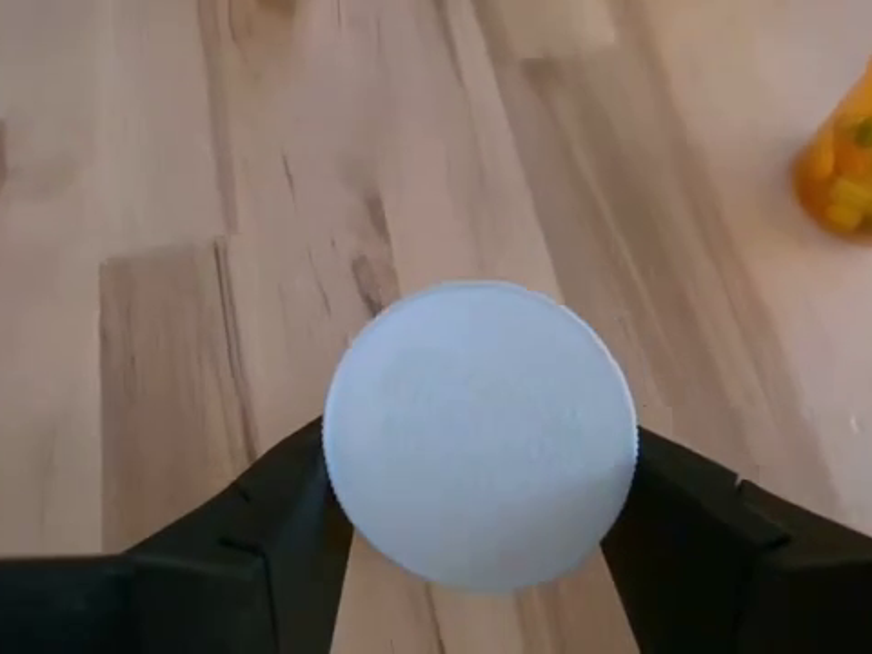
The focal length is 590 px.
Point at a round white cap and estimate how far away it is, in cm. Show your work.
Position in the image: (480, 424)
Edges: (324, 436), (634, 436)
Size in the image = 634 − 324 = 310 px
True size ≈ 4.2 cm
Depth = focal length × true size ÷ size in the image = 590 × 4.2 ÷ 310 = 8.0 cm
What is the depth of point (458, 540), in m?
0.077
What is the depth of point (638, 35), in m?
0.194
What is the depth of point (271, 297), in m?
0.169
